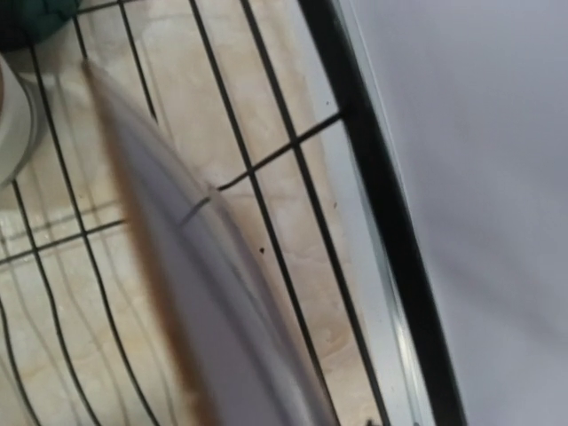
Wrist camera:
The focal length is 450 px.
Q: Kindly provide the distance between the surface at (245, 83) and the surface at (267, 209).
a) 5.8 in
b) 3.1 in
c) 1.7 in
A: b) 3.1 in
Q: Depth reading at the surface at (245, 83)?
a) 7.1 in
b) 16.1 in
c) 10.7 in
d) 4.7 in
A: c) 10.7 in
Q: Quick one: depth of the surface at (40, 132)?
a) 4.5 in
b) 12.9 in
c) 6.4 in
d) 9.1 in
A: d) 9.1 in
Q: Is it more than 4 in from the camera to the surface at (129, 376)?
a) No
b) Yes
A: b) Yes
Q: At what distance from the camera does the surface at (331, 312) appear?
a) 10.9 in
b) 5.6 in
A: a) 10.9 in
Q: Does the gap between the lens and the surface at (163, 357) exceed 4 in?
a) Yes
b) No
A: a) Yes
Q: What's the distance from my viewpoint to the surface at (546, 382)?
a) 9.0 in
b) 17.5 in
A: a) 9.0 in
